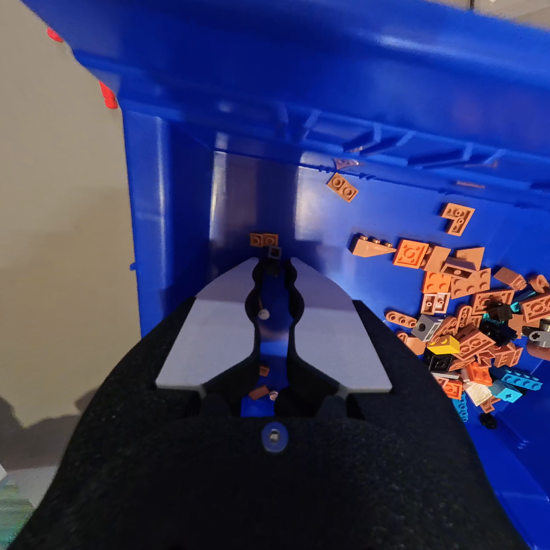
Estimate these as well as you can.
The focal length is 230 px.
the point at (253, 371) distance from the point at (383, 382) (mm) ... 39
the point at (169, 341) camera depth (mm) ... 75
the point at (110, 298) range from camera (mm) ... 161
